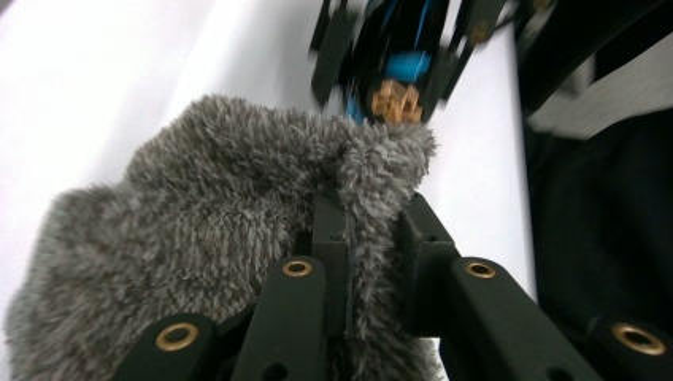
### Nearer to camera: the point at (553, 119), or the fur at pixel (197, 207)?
The fur at pixel (197, 207), it seems.

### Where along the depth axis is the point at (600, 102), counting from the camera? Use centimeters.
About 128.6 cm.

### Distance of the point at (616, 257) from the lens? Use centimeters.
About 26.2 cm.

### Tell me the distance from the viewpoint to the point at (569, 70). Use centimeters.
Around 42.8 cm.

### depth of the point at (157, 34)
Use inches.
About 7.2 in.

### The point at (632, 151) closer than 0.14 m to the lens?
no

